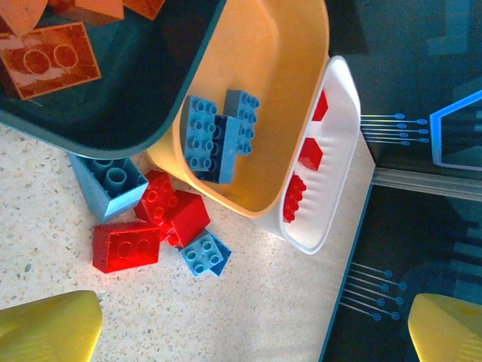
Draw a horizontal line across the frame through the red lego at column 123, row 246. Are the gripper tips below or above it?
below
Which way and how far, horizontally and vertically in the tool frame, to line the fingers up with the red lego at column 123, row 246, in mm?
left: 99, down: 71
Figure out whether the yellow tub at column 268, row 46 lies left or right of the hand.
right
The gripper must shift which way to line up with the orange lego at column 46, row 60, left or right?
left
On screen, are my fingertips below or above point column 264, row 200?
below
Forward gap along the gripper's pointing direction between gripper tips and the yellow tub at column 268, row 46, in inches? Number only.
13.3
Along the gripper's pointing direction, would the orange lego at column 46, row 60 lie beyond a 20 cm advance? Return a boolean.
false
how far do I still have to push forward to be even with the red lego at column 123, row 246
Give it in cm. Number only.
12.4
